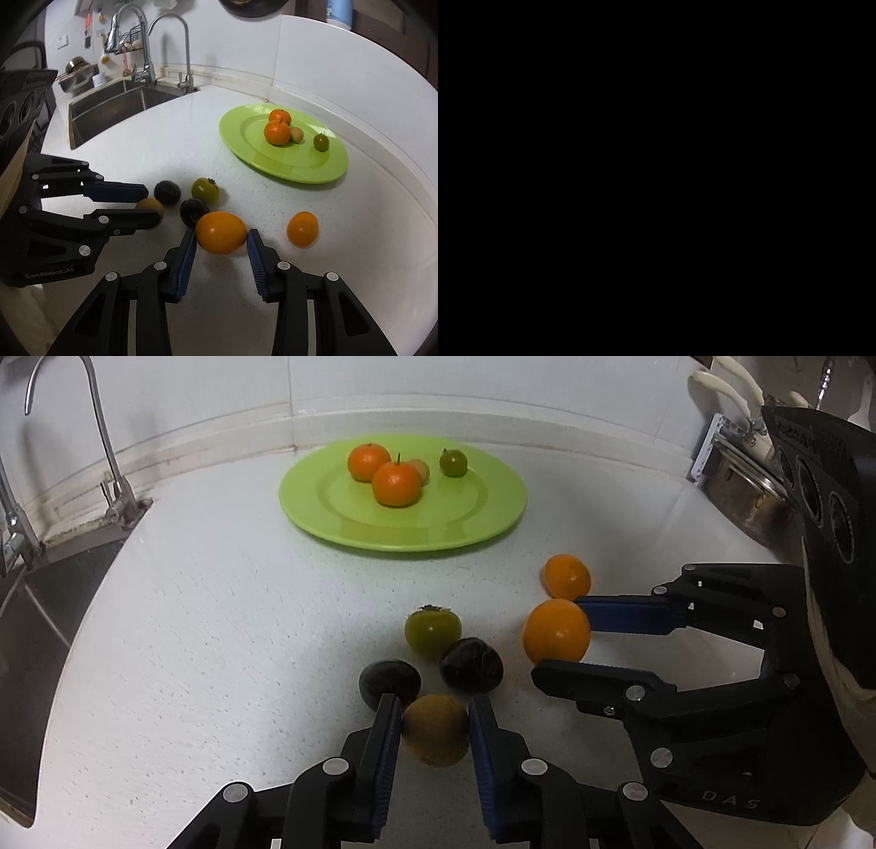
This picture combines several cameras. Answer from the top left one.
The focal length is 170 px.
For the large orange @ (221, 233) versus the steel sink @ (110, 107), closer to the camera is the large orange.
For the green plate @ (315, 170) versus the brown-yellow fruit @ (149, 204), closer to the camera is the brown-yellow fruit.
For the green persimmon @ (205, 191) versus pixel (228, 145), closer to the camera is the green persimmon @ (205, 191).
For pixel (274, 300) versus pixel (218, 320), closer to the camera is pixel (274, 300).
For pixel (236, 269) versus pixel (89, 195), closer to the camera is pixel (89, 195).
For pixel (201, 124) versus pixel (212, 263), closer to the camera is pixel (212, 263).
